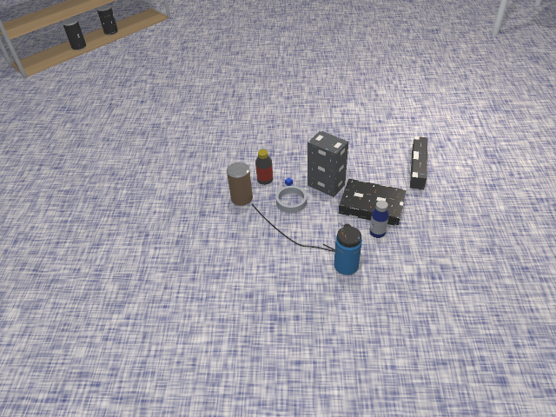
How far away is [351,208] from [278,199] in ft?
0.70

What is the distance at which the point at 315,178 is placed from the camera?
56.69 inches

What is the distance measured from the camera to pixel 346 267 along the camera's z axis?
1.22 m

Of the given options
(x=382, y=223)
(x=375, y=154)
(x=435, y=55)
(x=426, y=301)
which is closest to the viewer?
(x=426, y=301)

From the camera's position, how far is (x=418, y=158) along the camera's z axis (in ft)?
4.85

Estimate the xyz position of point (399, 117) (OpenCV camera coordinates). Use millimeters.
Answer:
(431, -322, 1707)

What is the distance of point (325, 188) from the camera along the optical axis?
1.44 m

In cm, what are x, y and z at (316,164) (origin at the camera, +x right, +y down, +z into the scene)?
(11.3, -12.8, 139.9)

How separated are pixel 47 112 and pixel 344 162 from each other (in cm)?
118.7

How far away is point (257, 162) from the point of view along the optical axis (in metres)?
1.45

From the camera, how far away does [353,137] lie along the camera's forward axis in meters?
1.64

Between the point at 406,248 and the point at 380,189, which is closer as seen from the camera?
the point at 406,248

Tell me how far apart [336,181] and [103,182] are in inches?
29.28

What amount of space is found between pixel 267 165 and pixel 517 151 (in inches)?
31.98

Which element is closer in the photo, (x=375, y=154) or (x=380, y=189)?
(x=380, y=189)

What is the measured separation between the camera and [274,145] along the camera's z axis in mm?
1628

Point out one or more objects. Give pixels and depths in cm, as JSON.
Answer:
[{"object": "can", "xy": [240, 183], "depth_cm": 136.7}, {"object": "book", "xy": [366, 198], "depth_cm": 138.8}, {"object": "box", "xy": [419, 163], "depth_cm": 146.3}]

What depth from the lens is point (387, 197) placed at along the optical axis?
4.549 feet
